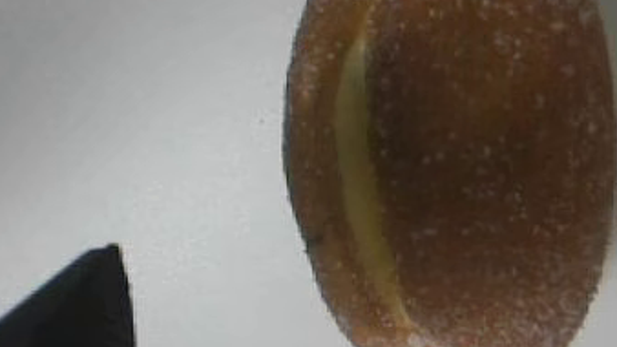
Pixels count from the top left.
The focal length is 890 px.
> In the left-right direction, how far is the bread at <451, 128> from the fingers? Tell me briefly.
Approximately 1.1 cm to the right.
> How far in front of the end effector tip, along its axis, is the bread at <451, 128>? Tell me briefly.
Approx. 3.9 cm.
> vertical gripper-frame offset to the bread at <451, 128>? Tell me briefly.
A correction of 0.8 cm up.
